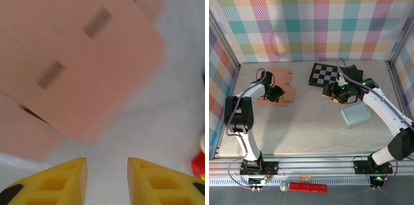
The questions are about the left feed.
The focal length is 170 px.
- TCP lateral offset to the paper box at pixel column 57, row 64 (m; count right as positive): -0.034
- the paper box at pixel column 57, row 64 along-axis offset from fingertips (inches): 1.8
